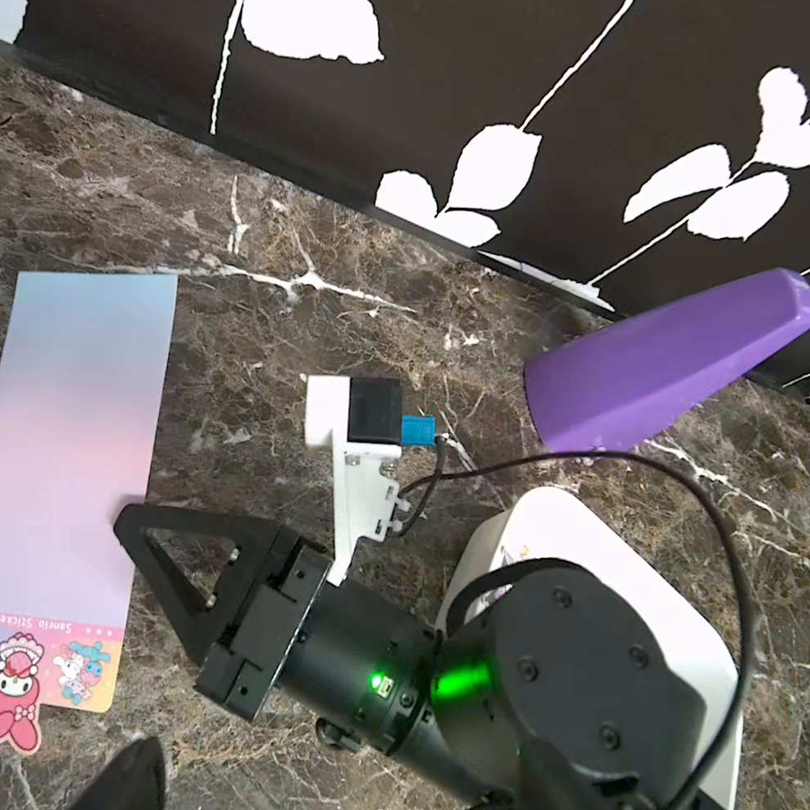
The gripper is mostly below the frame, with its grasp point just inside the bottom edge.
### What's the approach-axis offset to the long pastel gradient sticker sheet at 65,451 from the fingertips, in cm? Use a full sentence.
Depth-wise, along the approach, the long pastel gradient sticker sheet at 65,451 lies in front of the fingers by 23.5 centimeters.

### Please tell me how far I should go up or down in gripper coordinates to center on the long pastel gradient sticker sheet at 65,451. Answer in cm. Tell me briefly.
Shift 6.2 centimeters down.

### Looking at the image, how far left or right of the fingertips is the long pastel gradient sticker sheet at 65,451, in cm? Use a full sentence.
The lateral offset of the long pastel gradient sticker sheet at 65,451 from the gripper fingertips is 15.7 centimeters left.

